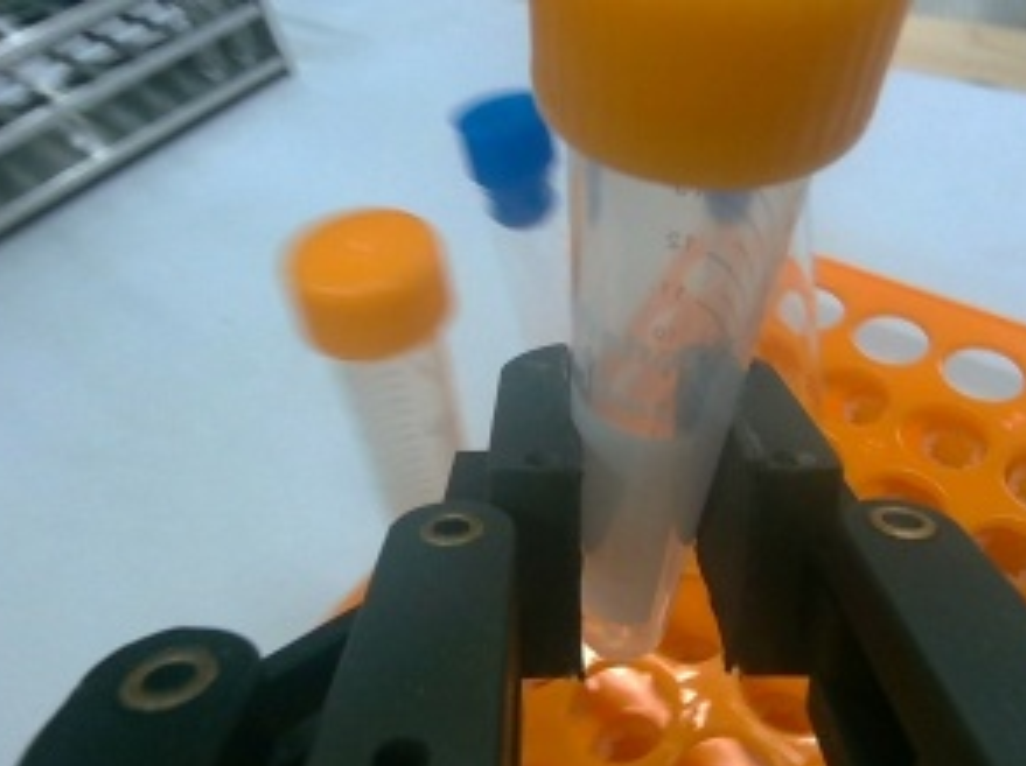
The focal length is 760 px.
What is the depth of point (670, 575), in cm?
10.0
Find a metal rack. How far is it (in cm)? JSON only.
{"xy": [1, 96], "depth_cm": 36.0}
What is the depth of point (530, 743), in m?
0.14
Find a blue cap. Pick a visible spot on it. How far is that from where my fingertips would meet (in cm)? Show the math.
Where the fingertips would meet: pixel (636, 463), depth ≈ 11.2 cm
Blue cap: pixel (502, 131), depth ≈ 12.3 cm
Forward = object depth - fingertip depth = 12.3 - 11.2 = 1.1 cm
Right of the fingertips ≈ -2.1 cm
Down from the fingertips ≈ -5.3 cm
Straight-line distance = sqrt(forward^2 + right^2 + down^2) = sqrt(1.1^2 + (-2.1)^2 + (-5.3)^2) = 5.8 cm
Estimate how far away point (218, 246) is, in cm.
34.1
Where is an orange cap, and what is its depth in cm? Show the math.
Position in the image: (362, 267)
Opposite edges: (299, 302), (442, 266)
Size in pixels = sqrt((442 - 299)^2 + (302 - 266)^2) = 147 px
Real size ≈ 1.8 cm
Depth = focal length * real size / size in pixels = 760 * 1.8 / 147 = 9.3 cm
